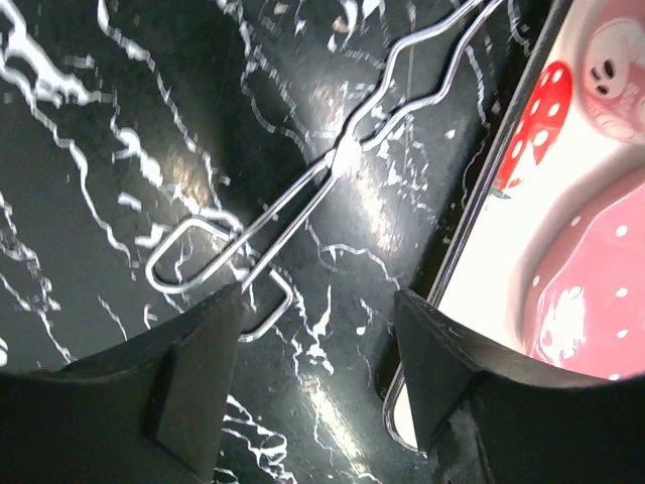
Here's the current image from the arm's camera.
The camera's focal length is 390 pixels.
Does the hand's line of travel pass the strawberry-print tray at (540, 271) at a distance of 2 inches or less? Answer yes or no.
no
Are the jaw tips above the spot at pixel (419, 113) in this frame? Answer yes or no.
no
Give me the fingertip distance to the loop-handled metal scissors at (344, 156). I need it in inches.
3.3
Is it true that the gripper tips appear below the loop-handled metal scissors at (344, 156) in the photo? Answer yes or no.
yes
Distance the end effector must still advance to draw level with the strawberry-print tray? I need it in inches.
2.3
